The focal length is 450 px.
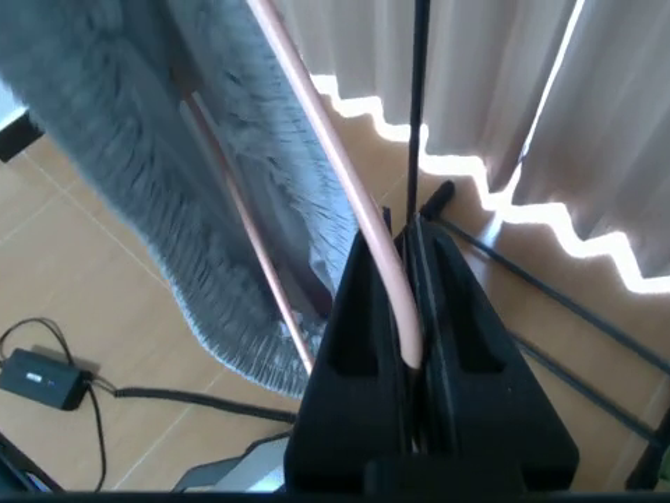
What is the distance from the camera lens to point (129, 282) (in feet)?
4.241

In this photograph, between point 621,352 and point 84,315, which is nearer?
point 621,352

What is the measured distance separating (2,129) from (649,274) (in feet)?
6.147

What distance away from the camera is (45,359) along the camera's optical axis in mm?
1206

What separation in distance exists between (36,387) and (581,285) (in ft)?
4.539

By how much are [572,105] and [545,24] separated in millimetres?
173

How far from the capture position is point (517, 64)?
87.2cm

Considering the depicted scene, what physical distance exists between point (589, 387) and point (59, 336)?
1347 mm

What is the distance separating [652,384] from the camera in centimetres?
95.6

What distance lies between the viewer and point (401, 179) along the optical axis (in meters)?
1.344

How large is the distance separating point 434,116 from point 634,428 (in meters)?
0.866

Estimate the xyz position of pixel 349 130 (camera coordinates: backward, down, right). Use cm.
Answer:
(-145.5, -38.6, 5.3)

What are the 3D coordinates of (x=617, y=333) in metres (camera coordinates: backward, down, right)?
(-1.015, 0.194, 0.672)

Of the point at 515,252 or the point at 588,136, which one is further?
the point at 515,252

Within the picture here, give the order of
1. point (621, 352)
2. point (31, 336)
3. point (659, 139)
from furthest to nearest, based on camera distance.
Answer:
point (31, 336) > point (621, 352) > point (659, 139)

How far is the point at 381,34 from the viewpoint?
1.079m

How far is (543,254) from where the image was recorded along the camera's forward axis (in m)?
1.146

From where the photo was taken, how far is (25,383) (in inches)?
46.35

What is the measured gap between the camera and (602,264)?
1.098m

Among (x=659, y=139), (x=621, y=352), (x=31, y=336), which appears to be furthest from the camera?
(x=31, y=336)

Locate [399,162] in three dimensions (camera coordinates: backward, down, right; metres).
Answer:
(-1.373, -0.269, 0.204)

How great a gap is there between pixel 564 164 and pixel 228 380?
3.132ft

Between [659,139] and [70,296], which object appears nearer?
[659,139]
